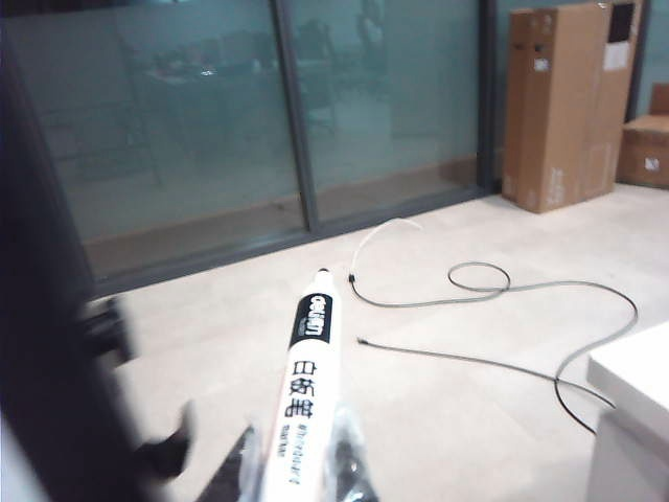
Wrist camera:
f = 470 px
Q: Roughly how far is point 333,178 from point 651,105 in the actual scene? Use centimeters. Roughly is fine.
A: 188
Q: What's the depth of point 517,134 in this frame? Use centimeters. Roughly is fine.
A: 237
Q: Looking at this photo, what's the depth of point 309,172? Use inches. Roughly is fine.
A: 90
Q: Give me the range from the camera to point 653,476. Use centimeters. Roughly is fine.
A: 30
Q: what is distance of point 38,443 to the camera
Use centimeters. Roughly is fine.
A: 15
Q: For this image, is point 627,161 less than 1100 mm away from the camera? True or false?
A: False
